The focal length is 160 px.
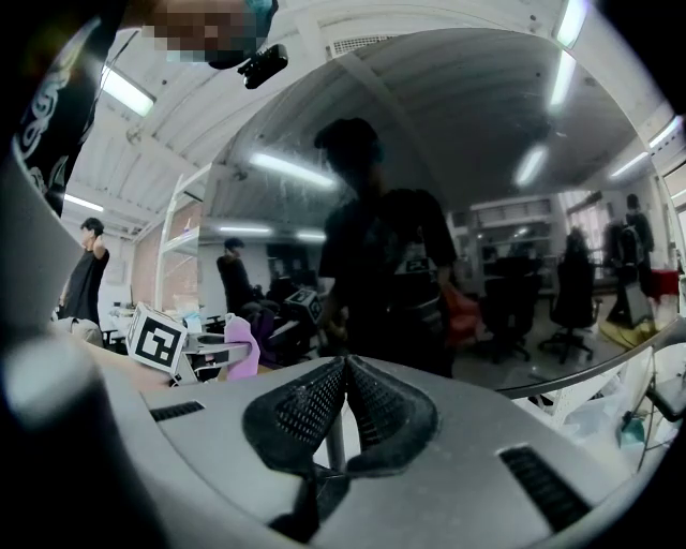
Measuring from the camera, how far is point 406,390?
6.2cm

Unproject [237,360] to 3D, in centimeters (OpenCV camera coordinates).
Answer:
(-19.0, 14.5, 22.6)

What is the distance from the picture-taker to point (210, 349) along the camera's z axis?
18.6cm

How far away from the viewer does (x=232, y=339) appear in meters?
0.231

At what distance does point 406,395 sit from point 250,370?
301 millimetres

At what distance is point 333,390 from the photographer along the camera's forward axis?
3.53 inches

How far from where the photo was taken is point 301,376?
0.075 meters

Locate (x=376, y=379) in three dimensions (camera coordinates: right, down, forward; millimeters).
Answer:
(15, 55, 77)

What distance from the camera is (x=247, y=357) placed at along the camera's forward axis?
0.805 feet

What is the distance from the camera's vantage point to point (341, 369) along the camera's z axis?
9.9cm

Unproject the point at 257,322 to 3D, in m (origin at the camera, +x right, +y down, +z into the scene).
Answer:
(-0.167, 0.086, 0.271)

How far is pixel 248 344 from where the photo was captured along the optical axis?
0.808 ft

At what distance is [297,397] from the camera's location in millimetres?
62
